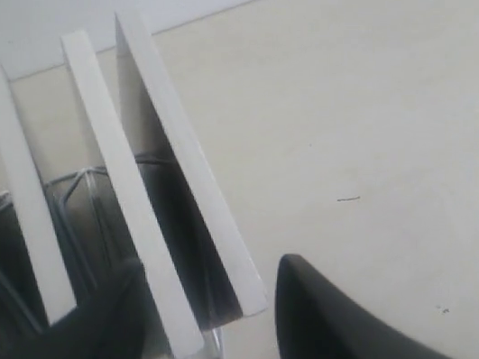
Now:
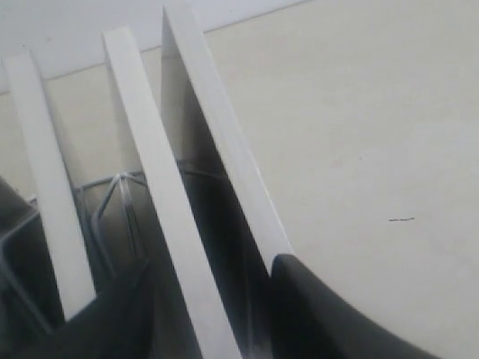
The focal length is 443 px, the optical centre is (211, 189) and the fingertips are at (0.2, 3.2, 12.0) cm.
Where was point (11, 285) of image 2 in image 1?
out of view
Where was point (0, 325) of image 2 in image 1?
out of view
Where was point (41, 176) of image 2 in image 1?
[13, 173]
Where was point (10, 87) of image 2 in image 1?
out of view
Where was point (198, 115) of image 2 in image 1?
[152, 112]
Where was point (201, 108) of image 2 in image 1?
[154, 107]
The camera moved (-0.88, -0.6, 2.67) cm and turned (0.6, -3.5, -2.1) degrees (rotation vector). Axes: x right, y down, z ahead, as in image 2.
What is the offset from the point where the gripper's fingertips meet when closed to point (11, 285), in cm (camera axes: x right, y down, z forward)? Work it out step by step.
In image 1: out of view, so can't triangulate
Depth by eye ≈ 17.7 cm
Right of the camera = (x - centre x) × depth / focal length = (11 - 211) × 17.7 / 443 = -8.0 cm
Down from the camera = (y - centre y) × depth / focal length = (285 - 189) × 17.7 / 443 = 3.8 cm
From the fingertips = (right, down, depth) - fingertips = (-8.0, 3.8, 17.7) - (0.2, 3.2, 12.0) = (-8.2, 0.6, 5.7) cm
Between the fingers? no
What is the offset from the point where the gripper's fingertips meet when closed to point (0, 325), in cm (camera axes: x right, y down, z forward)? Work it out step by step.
In image 1: out of view, so can't triangulate
Depth by eye ≈ 15.9 cm
Right of the camera = (x - centre x) × depth / focal length = (0 - 211) × 15.9 / 443 = -7.6 cm
Down from the camera = (y - centre y) × depth / focal length = (325 - 189) × 15.9 / 443 = 4.9 cm
From the fingertips = (right, down, depth) - fingertips = (-7.6, 4.9, 15.9) - (0.2, 3.2, 12.0) = (-7.8, 1.7, 3.9) cm
Between the fingers? no
